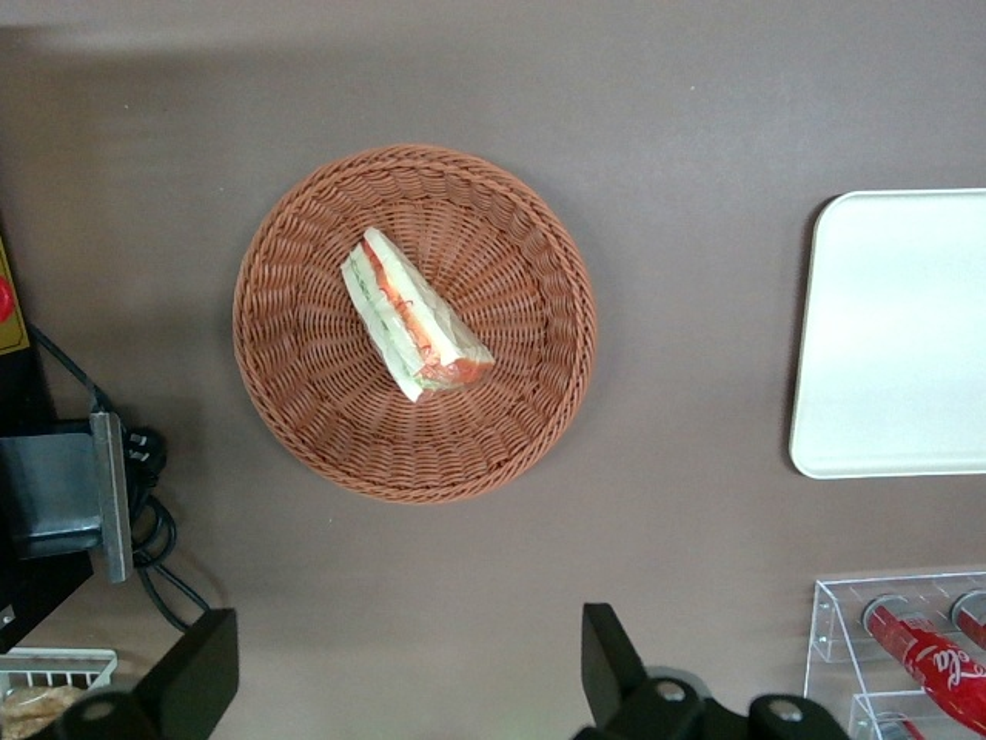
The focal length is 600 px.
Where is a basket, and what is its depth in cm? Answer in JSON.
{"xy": [310, 417], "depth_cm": 52.2}
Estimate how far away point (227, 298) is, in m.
0.53
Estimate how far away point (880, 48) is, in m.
0.49
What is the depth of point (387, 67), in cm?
48.0
